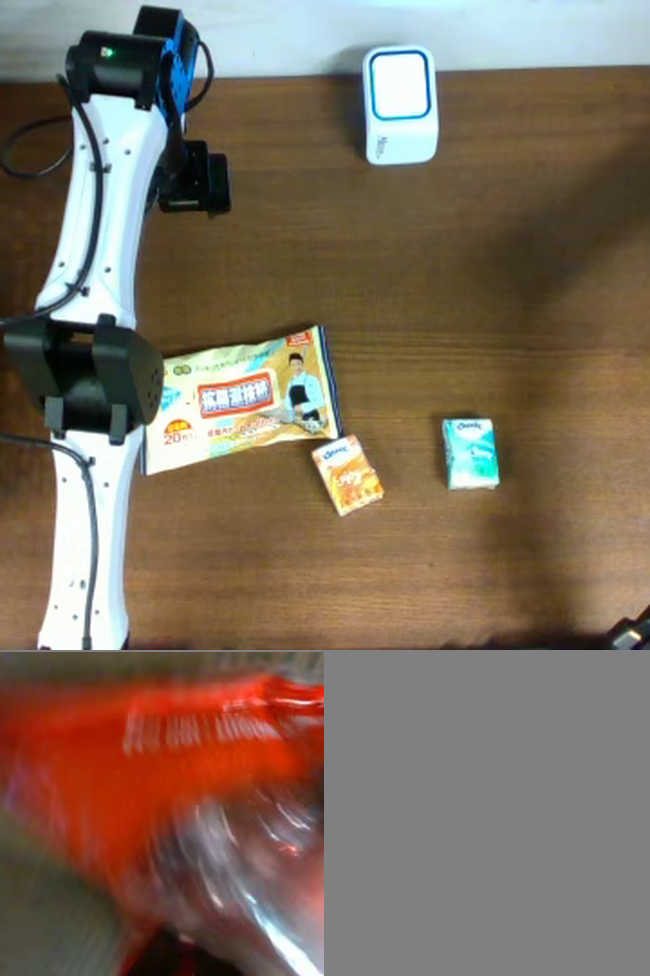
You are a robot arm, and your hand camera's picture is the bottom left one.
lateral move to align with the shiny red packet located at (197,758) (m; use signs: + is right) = +0.004
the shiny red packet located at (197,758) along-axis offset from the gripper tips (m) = 0.033
